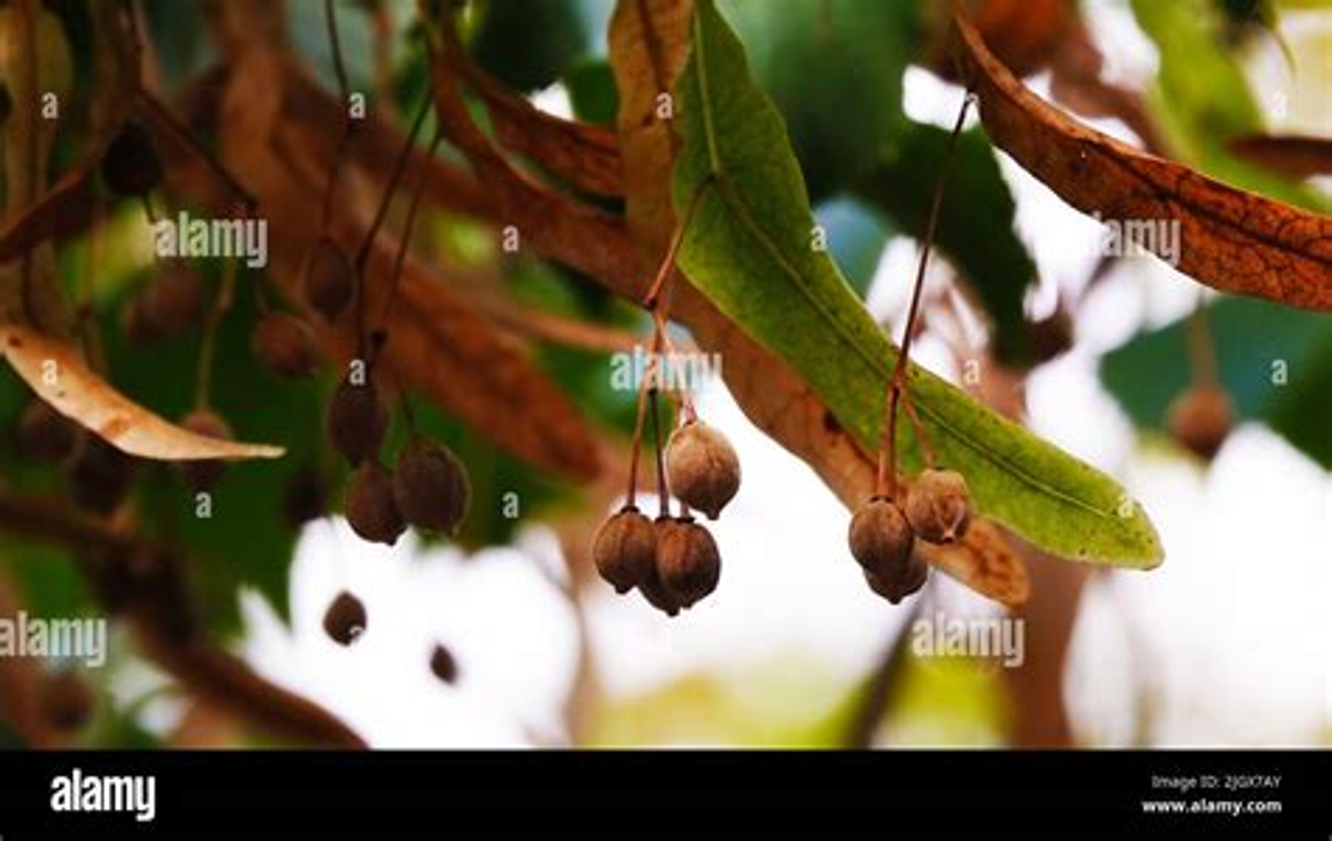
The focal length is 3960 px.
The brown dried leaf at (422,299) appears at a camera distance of 421 mm.
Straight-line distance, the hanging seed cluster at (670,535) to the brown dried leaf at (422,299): 91 mm.
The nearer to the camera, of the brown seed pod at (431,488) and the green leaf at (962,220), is the brown seed pod.
